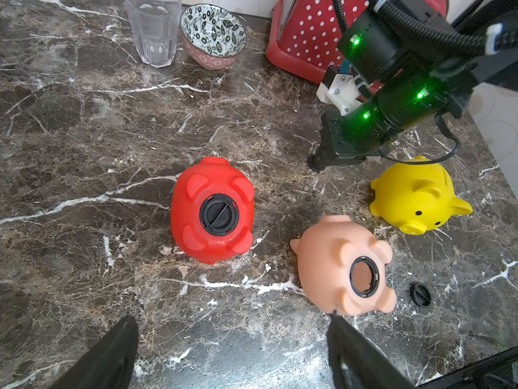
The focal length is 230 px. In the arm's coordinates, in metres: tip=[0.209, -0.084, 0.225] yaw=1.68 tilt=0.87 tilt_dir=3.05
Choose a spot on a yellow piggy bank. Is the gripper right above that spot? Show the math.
Yellow piggy bank: pixel (417, 203)
Going straight down, the gripper lands at: (193, 307)
Gap right in the image ~ 0.319 m
Gap up in the image ~ 0.132 m
Image right, in the arm's axes = (cos(yaw), sin(yaw)) = (cos(1.68), sin(1.68)) = (-0.109, 0.994)
Image up, in the arm's axes = (-sin(yaw), cos(yaw)) = (-0.994, -0.109)
Move = gap right * image right + gap up * image up = 0.319 * (-0.109, 0.994) + 0.132 * (-0.994, -0.109) = (-0.166, 0.303) m
New position = tip + move = (0.209, -0.084) + (-0.166, 0.303) = (0.043, 0.219) m
Length of the move = sqrt((-0.166)**2 + 0.303**2) = 0.345 m
Lined up (within 0.02 m)? 0.345 >= 0.02, so no
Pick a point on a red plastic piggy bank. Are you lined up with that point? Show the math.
Red plastic piggy bank: pixel (211, 211)
Going straight down, the gripper lands at: (193, 307)
Gap right in the image ~ 0.008 m
Gap up in the image ~ 0.093 m
Image right, in the arm's axes = (cos(yaw), sin(yaw)) = (cos(1.68), sin(1.68)) = (-0.109, 0.994)
Image up, in the arm's axes = (-sin(yaw), cos(yaw)) = (-0.994, -0.109)
Move = gap right * image right + gap up * image up = 0.008 * (-0.109, 0.994) + 0.093 * (-0.994, -0.109) = (-0.093, -0.002) m
New position = tip + move = (0.209, -0.084) + (-0.093, -0.002) = (0.116, -0.086) m
Length of the move = sqrt((-0.093)**2 + (-0.002)**2) = 0.093 m
Lined up (within 0.02 m)? 0.093 >= 0.02, so no
